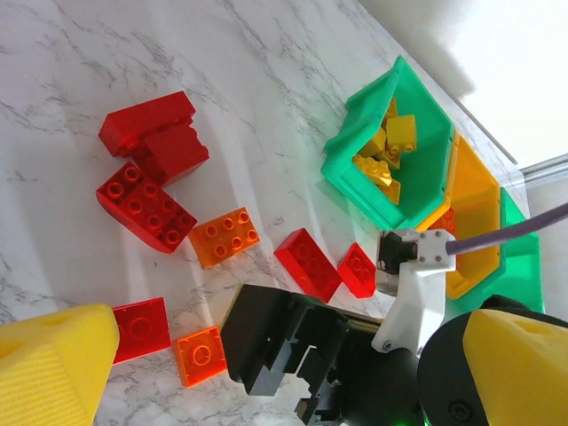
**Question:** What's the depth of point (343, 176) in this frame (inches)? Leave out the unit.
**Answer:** 13.7

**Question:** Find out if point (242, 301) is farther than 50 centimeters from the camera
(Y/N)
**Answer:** N

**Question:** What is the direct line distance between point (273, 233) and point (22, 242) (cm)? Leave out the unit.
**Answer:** 18.7

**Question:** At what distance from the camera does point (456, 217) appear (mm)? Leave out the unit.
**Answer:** 501

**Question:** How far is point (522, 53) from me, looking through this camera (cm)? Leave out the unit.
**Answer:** 59.9

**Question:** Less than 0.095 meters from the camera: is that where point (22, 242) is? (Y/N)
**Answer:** N

